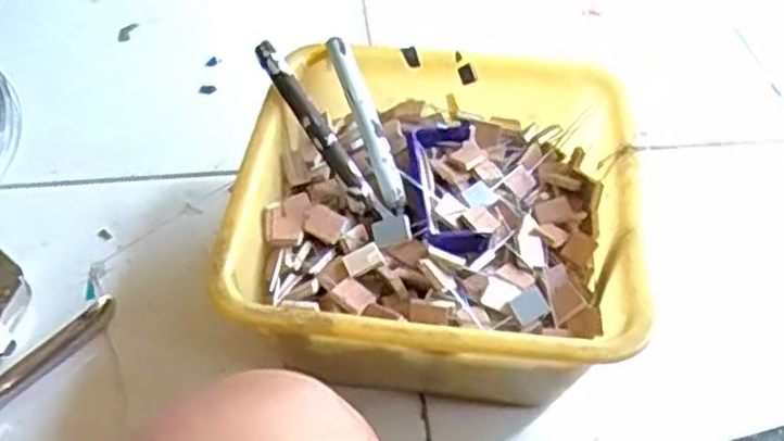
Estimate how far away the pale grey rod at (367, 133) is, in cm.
61.8
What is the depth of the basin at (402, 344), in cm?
61.0
